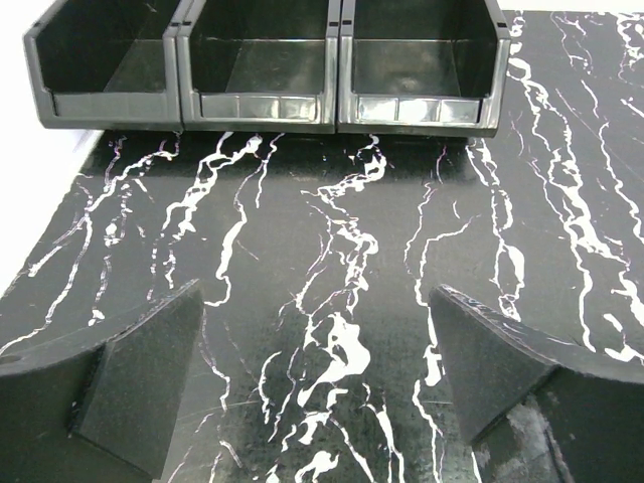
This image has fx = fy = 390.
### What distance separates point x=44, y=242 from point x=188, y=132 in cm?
14.4

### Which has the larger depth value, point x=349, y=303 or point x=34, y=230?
point x=34, y=230

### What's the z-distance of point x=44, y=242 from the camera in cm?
28.8

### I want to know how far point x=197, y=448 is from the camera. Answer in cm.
20.8

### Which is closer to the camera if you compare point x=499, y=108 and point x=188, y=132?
point x=499, y=108

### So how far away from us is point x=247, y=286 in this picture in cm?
26.0

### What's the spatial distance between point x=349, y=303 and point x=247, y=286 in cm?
6.9

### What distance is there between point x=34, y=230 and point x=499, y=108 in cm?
35.9

